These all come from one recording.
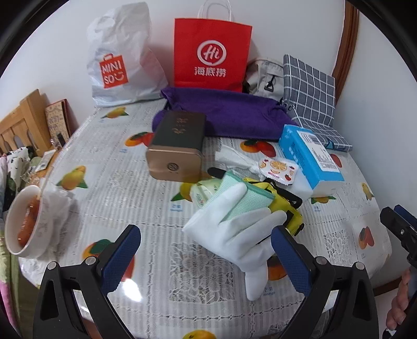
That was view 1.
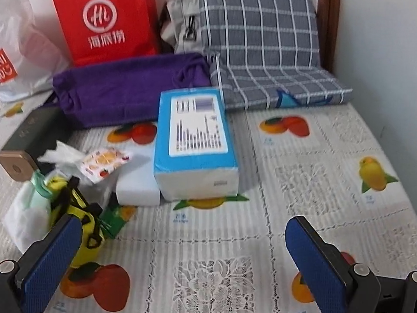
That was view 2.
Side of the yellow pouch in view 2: left.
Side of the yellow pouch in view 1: right.
